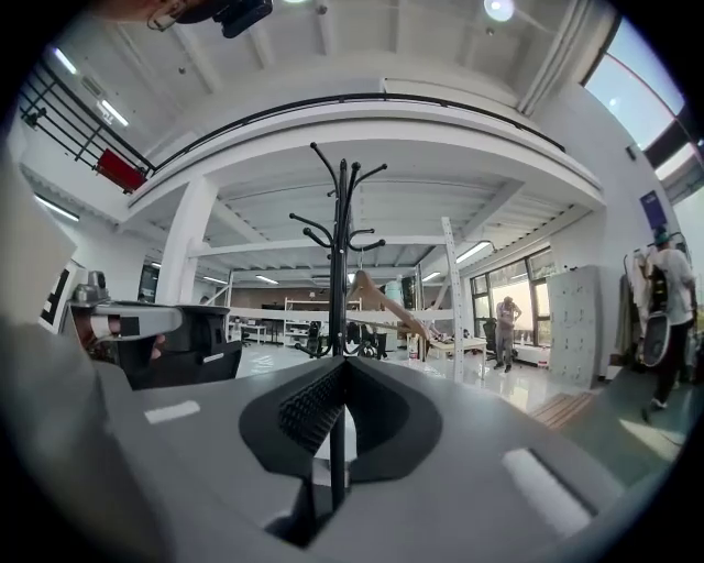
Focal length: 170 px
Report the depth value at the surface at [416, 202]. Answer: 205 centimeters.
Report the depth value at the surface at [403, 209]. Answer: 221 centimeters.
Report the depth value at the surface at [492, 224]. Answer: 236 centimeters.
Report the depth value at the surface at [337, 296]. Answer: 47 centimeters.
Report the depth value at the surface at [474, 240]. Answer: 277 centimeters.
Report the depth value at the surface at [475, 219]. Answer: 218 centimeters.
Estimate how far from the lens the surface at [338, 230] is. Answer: 50 centimeters.
